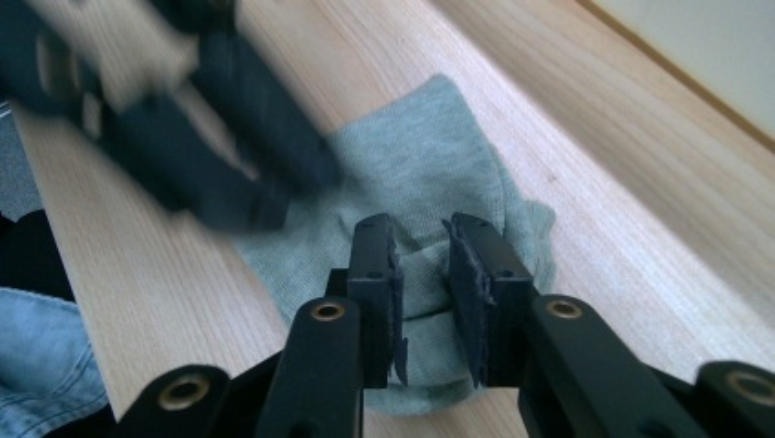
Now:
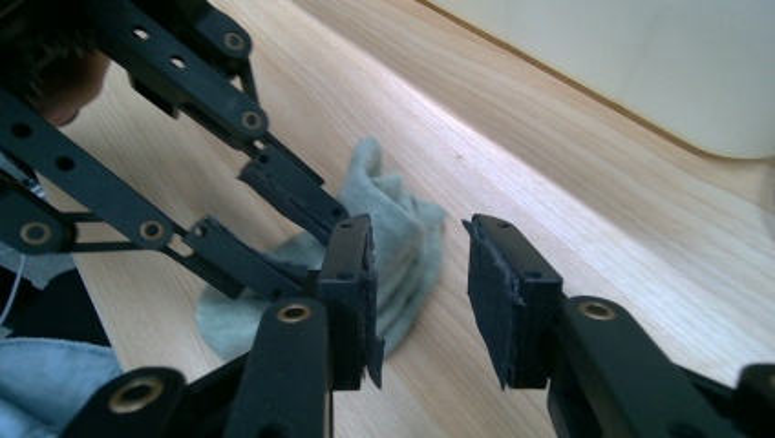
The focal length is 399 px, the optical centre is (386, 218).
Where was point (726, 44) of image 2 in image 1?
out of view
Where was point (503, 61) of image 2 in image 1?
[621, 55]
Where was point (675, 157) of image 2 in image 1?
out of view
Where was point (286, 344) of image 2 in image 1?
on the gripper
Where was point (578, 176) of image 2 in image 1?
[706, 231]
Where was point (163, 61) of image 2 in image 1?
moved
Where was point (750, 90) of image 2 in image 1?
out of view
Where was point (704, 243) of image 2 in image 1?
out of view
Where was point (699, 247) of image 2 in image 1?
out of view
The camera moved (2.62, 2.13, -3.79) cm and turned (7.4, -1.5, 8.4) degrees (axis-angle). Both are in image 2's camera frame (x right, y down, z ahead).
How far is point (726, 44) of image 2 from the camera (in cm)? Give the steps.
In image 1: out of view, so can't triangulate
Depth ≈ 11.3 cm
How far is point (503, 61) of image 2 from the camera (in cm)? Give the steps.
In image 1: (621, 55)
Lens distortion: small
Corrected for the turn = (621, 55) rotated by (-7.4, 1.5, -8.4) degrees = (602, 79)
Shift in x = 602 − 503 = 99 px
Pixels from centre = 602 − 386 = 216 px
Depth = (focal length × move right − pixels from centre × move ahead) ÷ shift = (399 × 2.62 − 216 × (-3.79)) ÷ 99 = (1045.38 − (-818.64)) ÷ 99 = 1864.02 ÷ 99 = 18.8 cm
